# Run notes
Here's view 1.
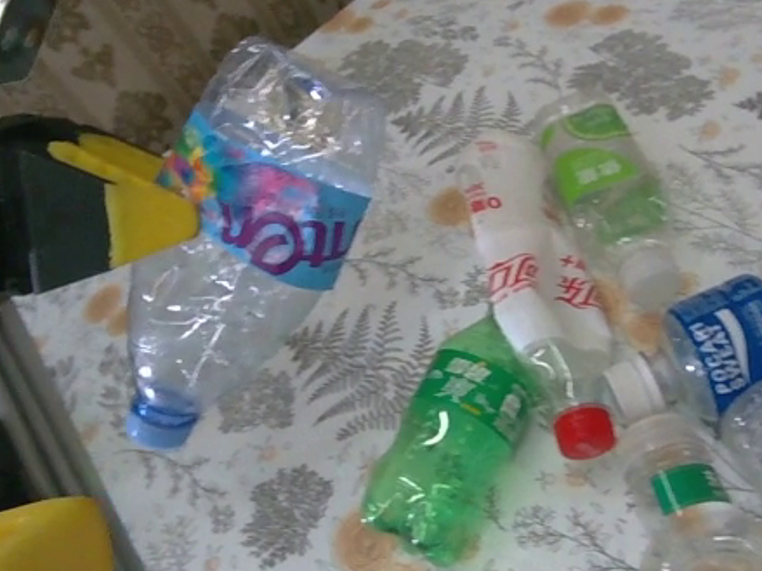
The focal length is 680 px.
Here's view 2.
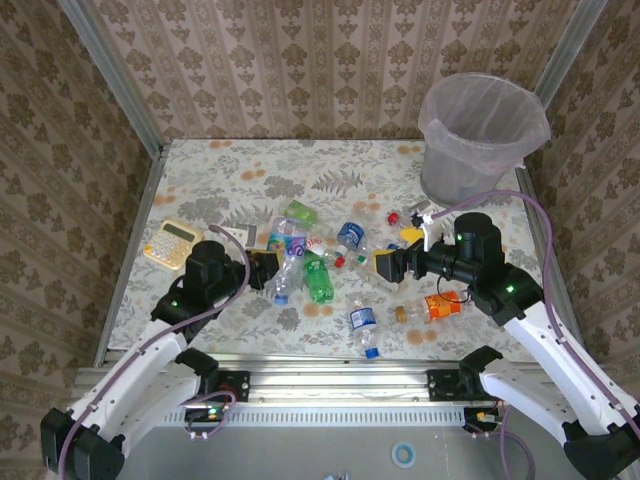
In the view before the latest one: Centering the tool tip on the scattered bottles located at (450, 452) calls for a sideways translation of seven millimetres right.
